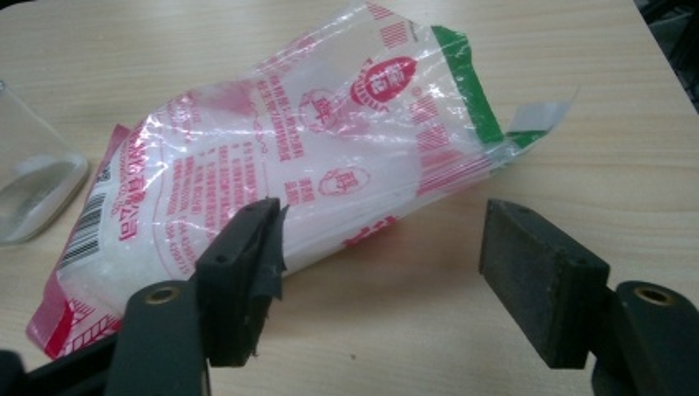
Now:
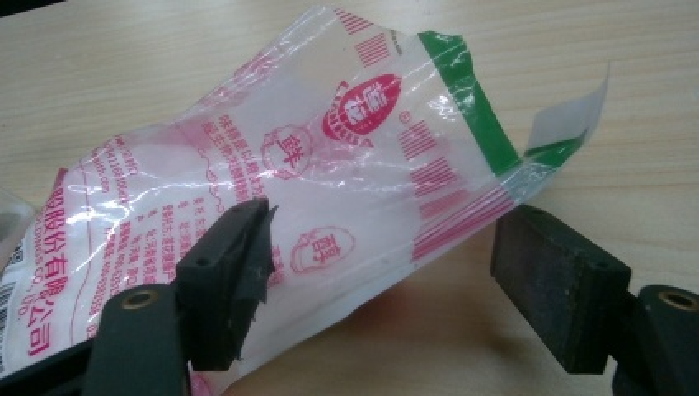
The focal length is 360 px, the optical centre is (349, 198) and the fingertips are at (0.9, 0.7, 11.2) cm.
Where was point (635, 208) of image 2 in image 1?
[580, 180]
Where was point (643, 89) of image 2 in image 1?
[599, 96]
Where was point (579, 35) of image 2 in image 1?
[556, 52]
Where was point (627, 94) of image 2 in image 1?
[586, 99]
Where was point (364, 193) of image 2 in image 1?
[378, 146]
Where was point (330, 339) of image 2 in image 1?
[345, 258]
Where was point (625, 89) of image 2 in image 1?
[585, 95]
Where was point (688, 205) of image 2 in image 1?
[619, 179]
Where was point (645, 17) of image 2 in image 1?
[609, 41]
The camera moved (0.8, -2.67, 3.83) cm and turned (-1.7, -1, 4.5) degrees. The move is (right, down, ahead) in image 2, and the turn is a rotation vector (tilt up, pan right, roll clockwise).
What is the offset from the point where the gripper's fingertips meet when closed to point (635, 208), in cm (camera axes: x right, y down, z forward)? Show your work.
Same point in image 1: (580, 180)
Lens distortion: small
Without the rotation = (580, 180) rotated by (1.7, 1, -4.5) degrees = (587, 150)
Disparity in y = 150 - 208 = -58 px
Pixels from centre = 150 - 198 = -48 px
Depth = (focal length × move down - pixels from centre × move ahead) / disparity = (360 × (-2.67) - (-48) × 3.83) / (-58) = (-961.2 - (-183.84)) / (-58) = -777.36 / (-58) = 13.4 cm
Right of the camera ≈ 10.8 cm
Down from the camera ≈ 0.4 cm
From the fingertips = (right, down, depth) - fingertips = (10.8, 0.4, 13.4) - (0.9, 0.7, 11.2) = (9.9, -0.3, 2.2) cm
If I closed now, would that point be between the fingertips? no
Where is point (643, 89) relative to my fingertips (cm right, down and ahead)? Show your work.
Same point in image 1: (599, 96)
Lens distortion: small
Without the rotation = (599, 96) rotated by (1.7, 1, -4.5) degrees = (602, 63)
Disparity in x = 602 - 643 = -41 px
Pixels from centre = 602 - 349 = 253 px
Depth = (focal length × move right - pixels from centre × move ahead) / disparity = (360 × 0.8 - 253 × 3.83) / (-41) = (288 - 968.99) / (-41) = -680.99 / (-41) = 16.6 cm
Right of the camera ≈ 13.8 cm
Down from the camera ≈ -5.0 cm
From the fingertips = (right, down, depth) - fingertips = (13.8, -5.0, 16.6) - (0.9, 0.7, 11.2) = (12.9, -5.7, 5.4) cm
If I closed now, would that point be between the fingertips? no
